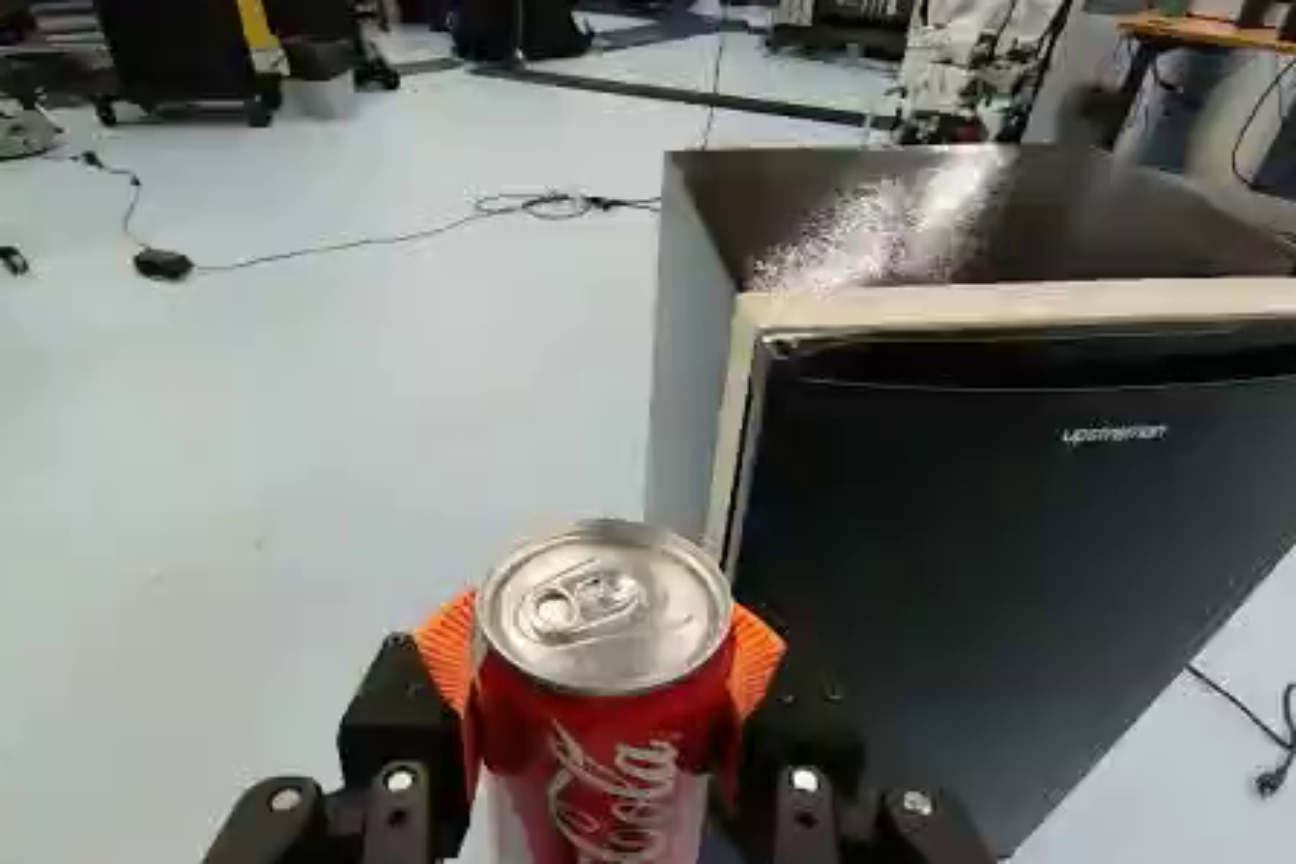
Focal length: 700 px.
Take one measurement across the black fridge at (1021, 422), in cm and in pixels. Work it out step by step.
Real size ≈ 62.2 cm
Endpoints: (709, 152), (1235, 608)
Size in the image = √((1235 − 709)² + (608 − 152)²) = 696 px
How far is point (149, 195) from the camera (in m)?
2.902
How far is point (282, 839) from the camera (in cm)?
11.4
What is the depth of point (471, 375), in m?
1.835
